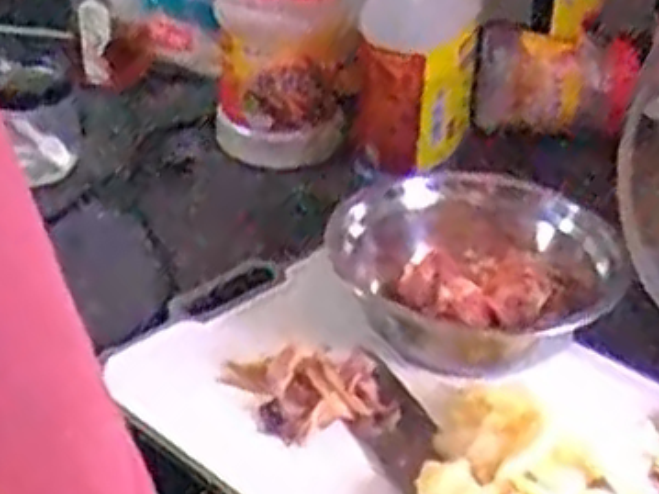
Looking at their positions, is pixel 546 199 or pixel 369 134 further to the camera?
pixel 369 134

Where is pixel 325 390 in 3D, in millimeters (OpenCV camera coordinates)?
(-2, 82, 665)

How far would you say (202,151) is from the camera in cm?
98.0

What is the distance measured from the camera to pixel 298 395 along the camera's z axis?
26.39 inches

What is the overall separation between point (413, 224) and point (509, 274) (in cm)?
7.2

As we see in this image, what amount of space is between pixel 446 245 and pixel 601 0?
0.280m

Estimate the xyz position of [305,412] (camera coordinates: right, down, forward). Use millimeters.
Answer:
(-13, 94, 657)

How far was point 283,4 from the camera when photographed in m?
0.920

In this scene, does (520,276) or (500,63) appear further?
(500,63)

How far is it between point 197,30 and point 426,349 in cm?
45.7

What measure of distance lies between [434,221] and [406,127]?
5.03 inches

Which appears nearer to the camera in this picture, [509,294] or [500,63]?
[509,294]

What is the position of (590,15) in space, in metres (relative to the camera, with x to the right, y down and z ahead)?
(0.211, -0.187, 0.916)

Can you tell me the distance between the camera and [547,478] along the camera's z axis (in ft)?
1.963

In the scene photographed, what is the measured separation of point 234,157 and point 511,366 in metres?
0.376

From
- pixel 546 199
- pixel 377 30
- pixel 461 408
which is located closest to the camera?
pixel 461 408

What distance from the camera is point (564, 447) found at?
61.0 centimetres

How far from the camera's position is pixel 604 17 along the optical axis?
0.920 metres

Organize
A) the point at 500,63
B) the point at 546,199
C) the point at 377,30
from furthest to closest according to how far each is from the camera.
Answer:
the point at 500,63 → the point at 377,30 → the point at 546,199

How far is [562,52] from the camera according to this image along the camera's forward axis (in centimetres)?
93.4

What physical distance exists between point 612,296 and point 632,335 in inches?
1.28

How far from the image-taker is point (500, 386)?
65.0 cm

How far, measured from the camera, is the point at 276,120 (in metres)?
0.928
